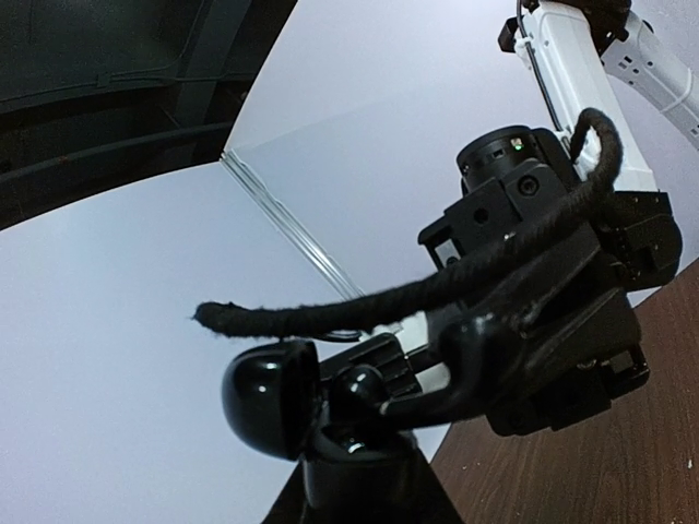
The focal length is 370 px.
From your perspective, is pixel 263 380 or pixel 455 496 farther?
pixel 455 496

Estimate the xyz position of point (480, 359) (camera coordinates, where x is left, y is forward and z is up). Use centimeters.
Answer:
(-1.9, 5.6, -1.4)

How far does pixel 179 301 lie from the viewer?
26.75 inches

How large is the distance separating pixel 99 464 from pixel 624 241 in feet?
2.258

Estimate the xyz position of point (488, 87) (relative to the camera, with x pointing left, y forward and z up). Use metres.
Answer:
(-0.232, 0.578, 0.334)

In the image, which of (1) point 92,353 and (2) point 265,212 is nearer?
(1) point 92,353

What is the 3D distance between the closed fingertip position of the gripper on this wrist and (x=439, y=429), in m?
0.794

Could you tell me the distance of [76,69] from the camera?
161.0 centimetres

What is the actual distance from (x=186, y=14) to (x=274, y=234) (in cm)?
224.2

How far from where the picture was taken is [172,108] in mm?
2345

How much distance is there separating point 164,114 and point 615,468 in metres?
3.111

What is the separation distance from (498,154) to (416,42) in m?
0.560

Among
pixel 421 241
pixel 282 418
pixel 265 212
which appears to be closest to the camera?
pixel 282 418

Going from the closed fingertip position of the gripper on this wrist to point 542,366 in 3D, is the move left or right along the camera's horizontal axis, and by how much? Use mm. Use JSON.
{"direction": "right", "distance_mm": 33}

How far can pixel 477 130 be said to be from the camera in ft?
2.046

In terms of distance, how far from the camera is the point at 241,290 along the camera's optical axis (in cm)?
77.8

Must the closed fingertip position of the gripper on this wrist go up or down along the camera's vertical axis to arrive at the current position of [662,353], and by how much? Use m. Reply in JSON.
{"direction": "down", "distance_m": 0.053}

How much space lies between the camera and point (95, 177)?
2.198 metres

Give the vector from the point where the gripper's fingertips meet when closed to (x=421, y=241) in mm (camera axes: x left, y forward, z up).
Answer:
(-25, 64, 66)

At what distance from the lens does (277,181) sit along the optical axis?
938mm

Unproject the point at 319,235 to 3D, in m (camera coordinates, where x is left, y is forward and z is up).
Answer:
(0.102, 0.927, 0.096)

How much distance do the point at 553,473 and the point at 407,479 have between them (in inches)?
17.80

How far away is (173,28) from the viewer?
197.9cm

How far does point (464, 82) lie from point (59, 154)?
107.82 inches

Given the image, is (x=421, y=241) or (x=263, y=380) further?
(x=421, y=241)

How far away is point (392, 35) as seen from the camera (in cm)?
62.6

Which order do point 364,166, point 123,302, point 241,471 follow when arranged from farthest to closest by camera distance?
point 364,166
point 123,302
point 241,471
